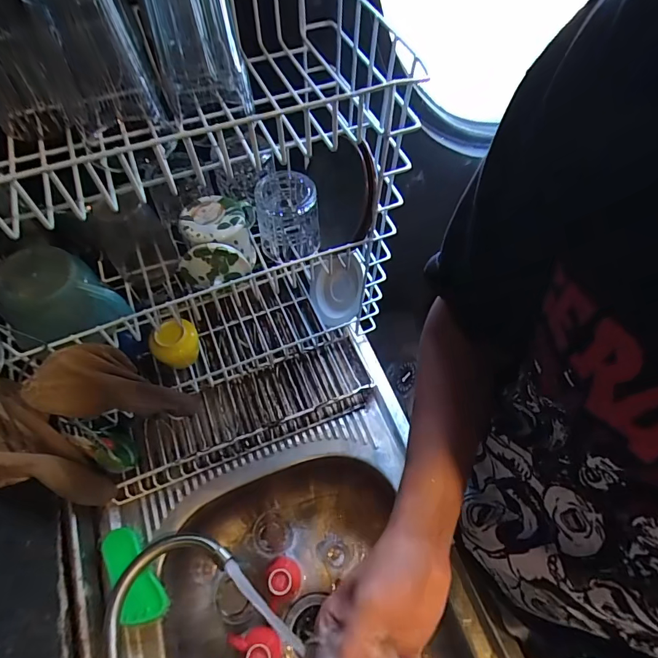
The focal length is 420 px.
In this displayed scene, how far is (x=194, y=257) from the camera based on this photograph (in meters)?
0.472

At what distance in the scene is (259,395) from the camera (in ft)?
2.269

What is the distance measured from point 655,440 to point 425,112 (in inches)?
26.04

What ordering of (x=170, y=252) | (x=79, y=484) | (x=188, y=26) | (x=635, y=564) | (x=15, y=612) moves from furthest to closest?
(x=170, y=252) > (x=79, y=484) > (x=15, y=612) > (x=188, y=26) > (x=635, y=564)

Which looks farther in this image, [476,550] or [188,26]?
[476,550]

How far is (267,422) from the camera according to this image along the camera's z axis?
65.0 cm

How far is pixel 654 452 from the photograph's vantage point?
19.3cm

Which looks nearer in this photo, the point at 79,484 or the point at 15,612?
the point at 15,612

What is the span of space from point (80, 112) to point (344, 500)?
66.7cm

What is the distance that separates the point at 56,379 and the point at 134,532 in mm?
254

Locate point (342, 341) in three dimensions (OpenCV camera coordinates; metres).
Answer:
(0.024, 0.022, 0.733)

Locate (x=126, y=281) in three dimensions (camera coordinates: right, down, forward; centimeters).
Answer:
(-25.7, -6.1, 53.3)

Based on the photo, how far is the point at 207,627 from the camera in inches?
25.48

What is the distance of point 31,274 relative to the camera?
43.7 centimetres

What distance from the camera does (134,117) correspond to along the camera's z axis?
1.300 feet

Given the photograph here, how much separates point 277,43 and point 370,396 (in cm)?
49.8

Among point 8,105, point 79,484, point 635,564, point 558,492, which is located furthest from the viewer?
point 79,484

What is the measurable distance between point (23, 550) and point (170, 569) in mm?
267

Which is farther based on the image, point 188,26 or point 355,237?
point 355,237

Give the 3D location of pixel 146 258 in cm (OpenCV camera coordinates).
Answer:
(-25.3, -9.8, 58.2)

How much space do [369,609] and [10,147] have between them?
19.30 inches

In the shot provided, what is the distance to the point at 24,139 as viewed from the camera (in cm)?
38.3

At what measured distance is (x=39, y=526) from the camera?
50.0cm
